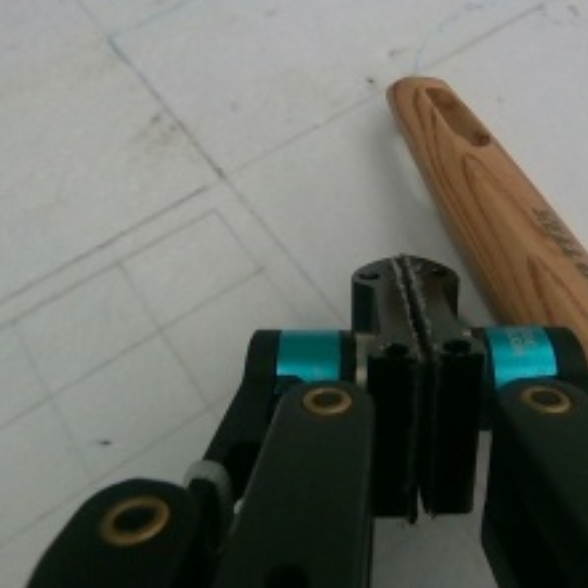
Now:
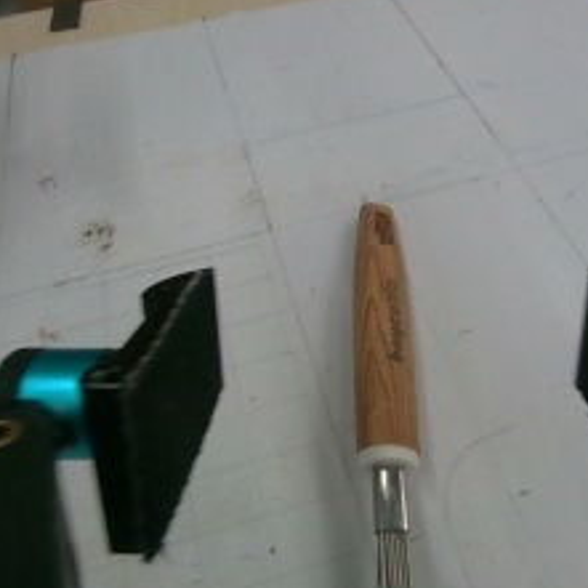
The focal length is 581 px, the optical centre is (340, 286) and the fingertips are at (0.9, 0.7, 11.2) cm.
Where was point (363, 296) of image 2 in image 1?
[510, 260]
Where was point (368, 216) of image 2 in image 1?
[419, 102]
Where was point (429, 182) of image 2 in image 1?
[466, 28]
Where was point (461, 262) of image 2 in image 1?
out of view
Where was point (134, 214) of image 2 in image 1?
out of view
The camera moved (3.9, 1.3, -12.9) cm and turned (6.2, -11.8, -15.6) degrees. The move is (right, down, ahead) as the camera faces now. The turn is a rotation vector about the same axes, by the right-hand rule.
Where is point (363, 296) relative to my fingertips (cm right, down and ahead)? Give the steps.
Match in image 1: (510, 260)
Lens distortion: small
Without the rotation = (510, 260) rotated by (-6.2, 11.8, 15.6) degrees = (642, 391)
Parallax in x = 642 - 363 = 279 px
Pixels from centre = 642 - 340 = 302 px
Depth = (focal length * move right - pixels from centre * move ahead) / parallax = (581 * 3.9 - 302 * (-12.9)) / 279 = (2265.9 - (-3895.8)) / 279 = 6161.7 / 279 = 22.1 cm
Right of the camera = (x - centre x) * depth / focal length = (363 - 340) * 22.1 / 581 = 0.9 cm
Down from the camera = (y - centre y) * depth / focal length = (296 - 286) * 22.1 / 581 = 0.4 cm
Offset = (right, down, depth) - fingertips = (0.9, 0.4, 22.1) - (0.9, 0.7, 11.2) = (0.0, -0.3, 10.9) cm
Would the fingertips close on that exact spot? no
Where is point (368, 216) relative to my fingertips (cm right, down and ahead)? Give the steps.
Match in image 1: (419, 102)
Lens distortion: small
Without the rotation = (419, 102) rotated by (-6.2, 11.8, 15.6) degrees = (582, 205)
Parallax in x = 582 - 368 = 214 px
Pixels from centre = 582 - 340 = 242 px
Depth = (focal length * move right - pixels from centre * move ahead) / parallax = (581 * 3.9 - 242 * (-12.9)) / 214 = (2265.9 - (-3121.8)) / 214 = 5387.7 / 214 = 25.2 cm
Right of the camera = (x - centre x) * depth / focal length = (368 - 340) * 25.2 / 581 = 1.2 cm
Down from the camera = (y - centre y) * depth / focal length = (216 - 286) * 25.2 / 581 = -3.0 cm
Offset = (right, down, depth) - fingertips = (1.2, -3.0, 25.2) - (0.9, 0.7, 11.2) = (0.3, -3.7, 14.0) cm
Would the fingertips close on that exact spot? no
